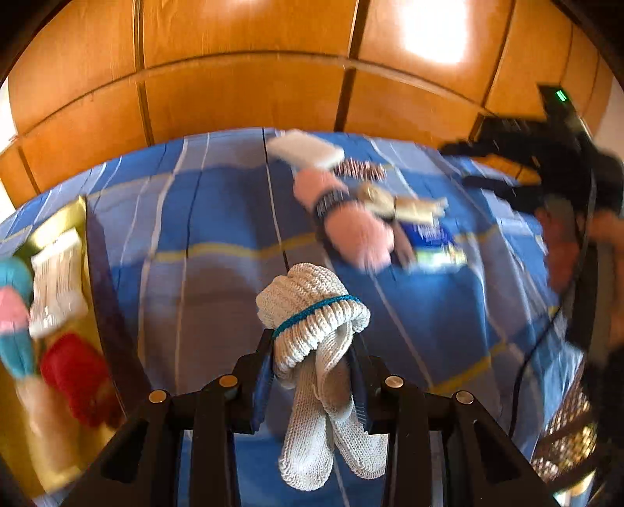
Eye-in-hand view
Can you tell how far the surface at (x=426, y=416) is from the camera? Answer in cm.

The distance from the camera to the surface at (x=426, y=416) is 5.5 cm.

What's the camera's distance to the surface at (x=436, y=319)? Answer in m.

The distance between the lens and the surface at (x=436, y=319) is 0.187 m.

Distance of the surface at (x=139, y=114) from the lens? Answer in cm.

The estimated depth of the surface at (x=139, y=114) from the camera is 28.2 cm.

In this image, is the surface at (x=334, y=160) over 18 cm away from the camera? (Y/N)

Y

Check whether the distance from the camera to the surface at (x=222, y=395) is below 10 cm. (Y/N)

Y

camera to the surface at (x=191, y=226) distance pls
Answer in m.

The surface at (x=191, y=226) lies at roughly 0.215 m from the camera.

